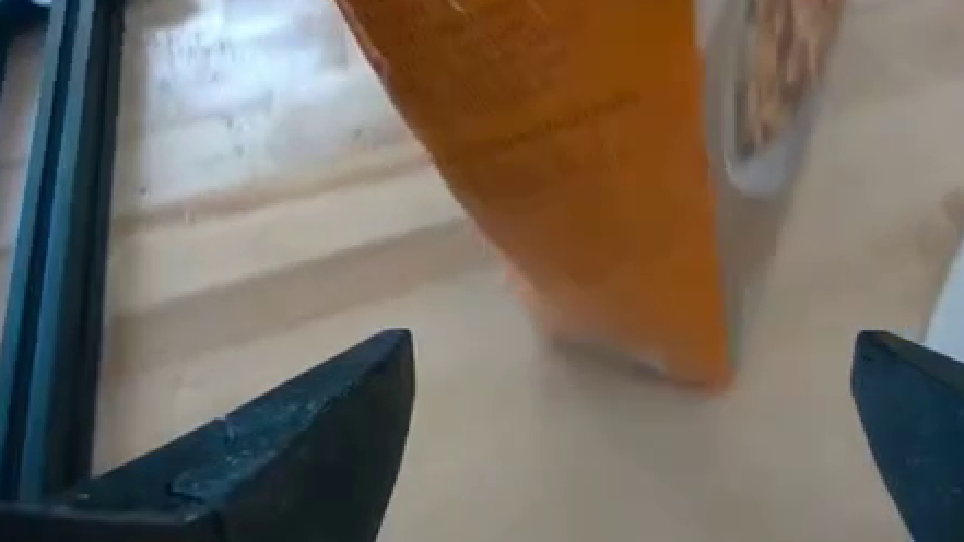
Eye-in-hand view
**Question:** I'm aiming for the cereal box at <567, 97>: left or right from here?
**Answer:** Left

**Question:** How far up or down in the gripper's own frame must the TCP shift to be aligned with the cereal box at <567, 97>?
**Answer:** Up: 4 cm

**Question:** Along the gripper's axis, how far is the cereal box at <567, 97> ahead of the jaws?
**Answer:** 1 cm

